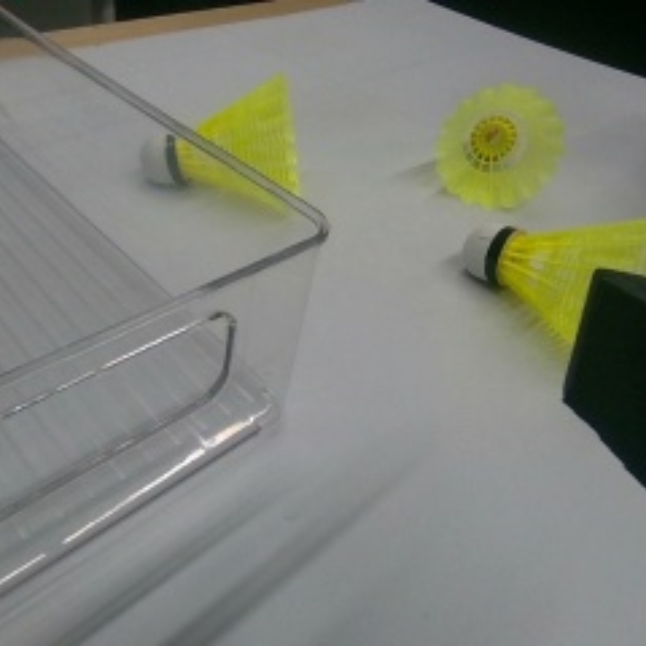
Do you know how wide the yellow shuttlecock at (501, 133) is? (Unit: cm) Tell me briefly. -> About 6 centimetres across.
